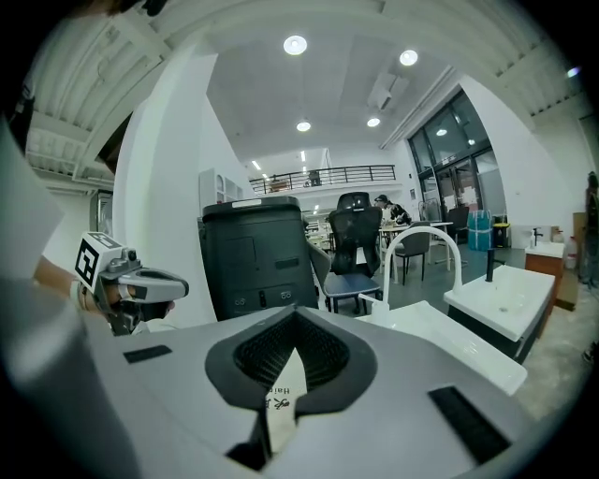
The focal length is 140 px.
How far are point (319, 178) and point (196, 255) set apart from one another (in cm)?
593.3

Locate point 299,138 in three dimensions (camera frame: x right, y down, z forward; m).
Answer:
(0.001, -4.037, 5.090)

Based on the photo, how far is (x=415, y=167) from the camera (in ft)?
13.869

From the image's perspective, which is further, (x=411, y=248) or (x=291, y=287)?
(x=411, y=248)

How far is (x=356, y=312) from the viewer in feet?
4.044

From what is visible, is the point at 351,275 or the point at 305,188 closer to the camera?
the point at 351,275

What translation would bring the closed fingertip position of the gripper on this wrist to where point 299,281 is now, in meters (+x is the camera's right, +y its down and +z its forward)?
(0.007, 0.162, 0.582)

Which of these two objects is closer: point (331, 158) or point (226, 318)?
point (226, 318)

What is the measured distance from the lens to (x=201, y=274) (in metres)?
0.551

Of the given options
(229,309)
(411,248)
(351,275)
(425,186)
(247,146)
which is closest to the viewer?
(229,309)

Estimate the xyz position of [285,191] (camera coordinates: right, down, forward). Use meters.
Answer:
(-0.549, -1.957, 5.760)

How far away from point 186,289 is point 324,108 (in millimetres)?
5805

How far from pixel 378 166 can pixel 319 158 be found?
8.570ft

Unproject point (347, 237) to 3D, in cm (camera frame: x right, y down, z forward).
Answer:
(44.5, -0.7, 125.7)

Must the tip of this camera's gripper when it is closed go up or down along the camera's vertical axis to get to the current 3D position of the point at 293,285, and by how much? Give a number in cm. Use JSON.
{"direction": "down", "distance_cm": 18.5}

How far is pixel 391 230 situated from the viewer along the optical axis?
1.671 meters

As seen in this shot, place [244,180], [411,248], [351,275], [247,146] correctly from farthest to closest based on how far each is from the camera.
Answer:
[247,146]
[244,180]
[411,248]
[351,275]

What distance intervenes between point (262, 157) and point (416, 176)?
6191mm

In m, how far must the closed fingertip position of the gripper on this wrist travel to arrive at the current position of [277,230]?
0.577

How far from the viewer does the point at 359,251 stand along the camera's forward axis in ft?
4.133

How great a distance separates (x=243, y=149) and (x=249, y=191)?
3.153m

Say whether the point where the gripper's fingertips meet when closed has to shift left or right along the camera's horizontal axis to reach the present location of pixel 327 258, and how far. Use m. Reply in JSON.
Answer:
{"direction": "right", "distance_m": 0.172}

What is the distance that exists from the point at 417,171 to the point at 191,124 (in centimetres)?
662.1

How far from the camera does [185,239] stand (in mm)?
484

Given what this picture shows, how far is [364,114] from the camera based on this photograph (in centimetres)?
382.2

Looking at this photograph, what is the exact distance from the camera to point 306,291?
703 millimetres

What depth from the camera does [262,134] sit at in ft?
15.981
